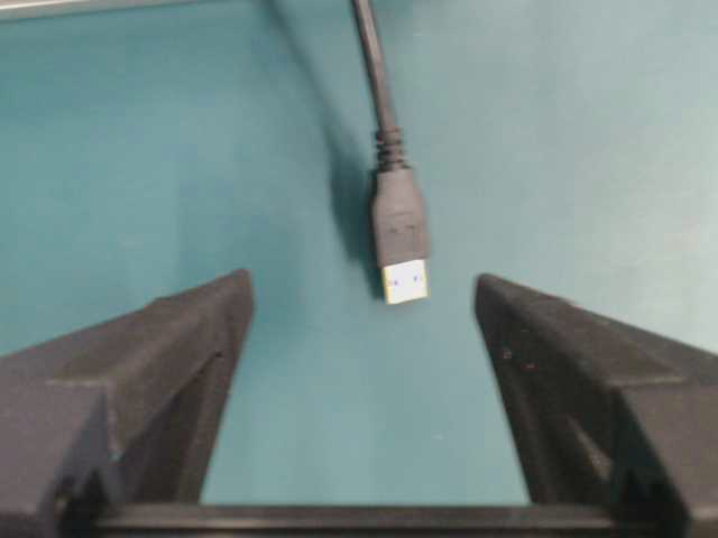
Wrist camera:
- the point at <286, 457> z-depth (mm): 215
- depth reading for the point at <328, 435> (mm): 217
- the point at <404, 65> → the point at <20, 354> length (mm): 152
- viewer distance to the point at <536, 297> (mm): 143
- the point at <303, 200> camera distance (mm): 214
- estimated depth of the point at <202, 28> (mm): 207
